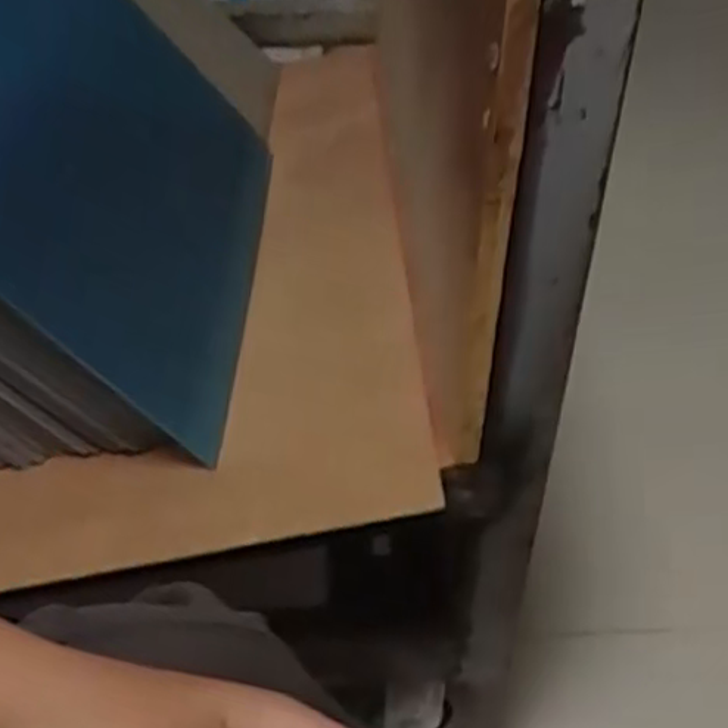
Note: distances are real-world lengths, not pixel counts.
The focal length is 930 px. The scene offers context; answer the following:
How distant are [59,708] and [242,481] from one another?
0.250 m

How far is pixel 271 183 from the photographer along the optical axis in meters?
0.757

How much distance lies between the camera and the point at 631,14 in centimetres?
34.6

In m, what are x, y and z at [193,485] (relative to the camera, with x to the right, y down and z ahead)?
(-0.096, 0.069, 0.519)

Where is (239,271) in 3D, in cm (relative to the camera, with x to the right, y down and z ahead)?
(-10.7, -7.9, 79.0)

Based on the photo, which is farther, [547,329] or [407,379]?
[407,379]

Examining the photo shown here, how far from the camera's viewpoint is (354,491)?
1.586ft

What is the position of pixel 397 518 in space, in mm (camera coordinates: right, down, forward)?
(17, 79, 479)

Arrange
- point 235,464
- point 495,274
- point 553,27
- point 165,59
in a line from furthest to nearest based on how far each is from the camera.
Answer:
point 165,59, point 235,464, point 495,274, point 553,27

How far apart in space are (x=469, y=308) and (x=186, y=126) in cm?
39.5

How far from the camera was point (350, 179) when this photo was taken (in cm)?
73.3

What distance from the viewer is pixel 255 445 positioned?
538 millimetres

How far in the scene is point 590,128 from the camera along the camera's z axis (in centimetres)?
37.9

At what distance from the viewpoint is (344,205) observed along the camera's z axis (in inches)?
28.76

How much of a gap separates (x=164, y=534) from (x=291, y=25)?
50.3 centimetres

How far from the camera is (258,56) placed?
856 mm

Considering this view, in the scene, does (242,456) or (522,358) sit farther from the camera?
(242,456)

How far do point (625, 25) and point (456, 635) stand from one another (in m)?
0.410

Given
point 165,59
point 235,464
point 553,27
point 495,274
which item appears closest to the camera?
point 553,27

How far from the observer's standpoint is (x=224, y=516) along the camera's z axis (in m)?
0.498

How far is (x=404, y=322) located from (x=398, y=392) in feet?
0.259

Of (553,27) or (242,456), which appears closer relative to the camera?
(553,27)

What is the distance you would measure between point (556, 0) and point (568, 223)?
9.6 centimetres
